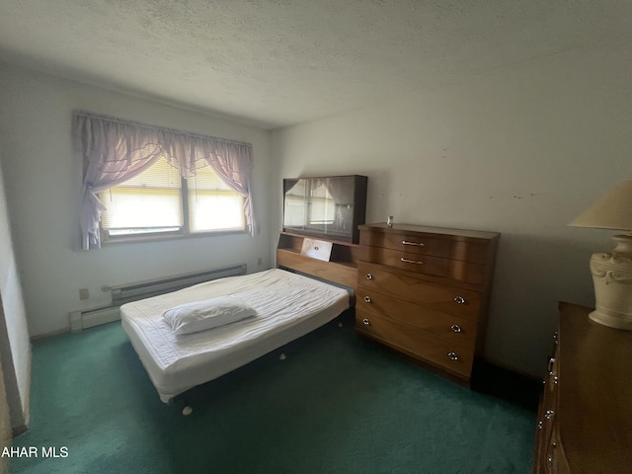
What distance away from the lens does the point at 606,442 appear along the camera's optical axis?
2.10 ft

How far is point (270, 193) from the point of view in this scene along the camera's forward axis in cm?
393

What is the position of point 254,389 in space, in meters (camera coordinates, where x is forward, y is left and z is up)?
(1.80, 0.44, -1.09)

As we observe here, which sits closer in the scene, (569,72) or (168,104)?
(569,72)

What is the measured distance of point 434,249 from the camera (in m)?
1.92

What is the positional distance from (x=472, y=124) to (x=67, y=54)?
10.4 ft

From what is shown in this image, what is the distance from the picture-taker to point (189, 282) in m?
3.23

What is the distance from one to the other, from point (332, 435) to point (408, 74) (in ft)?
8.63

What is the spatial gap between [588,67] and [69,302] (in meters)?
4.60

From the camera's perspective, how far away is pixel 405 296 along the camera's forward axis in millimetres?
2074

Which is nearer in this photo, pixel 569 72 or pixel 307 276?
pixel 569 72

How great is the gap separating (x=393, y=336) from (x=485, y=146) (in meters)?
1.75

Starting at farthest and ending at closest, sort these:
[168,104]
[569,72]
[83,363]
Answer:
[168,104]
[83,363]
[569,72]

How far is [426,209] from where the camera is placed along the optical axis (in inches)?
96.0

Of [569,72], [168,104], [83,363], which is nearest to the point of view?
[569,72]

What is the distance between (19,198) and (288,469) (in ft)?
9.75

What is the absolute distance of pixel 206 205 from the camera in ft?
11.0

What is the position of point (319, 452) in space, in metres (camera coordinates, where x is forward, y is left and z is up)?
(1.38, -0.02, -1.18)

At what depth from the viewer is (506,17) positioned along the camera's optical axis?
1.39 metres

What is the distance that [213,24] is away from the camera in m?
1.50

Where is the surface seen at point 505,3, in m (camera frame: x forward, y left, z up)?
(1.30, -0.97, 1.20)

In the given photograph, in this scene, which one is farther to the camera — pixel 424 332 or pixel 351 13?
pixel 424 332

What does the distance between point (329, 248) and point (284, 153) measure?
5.27 ft
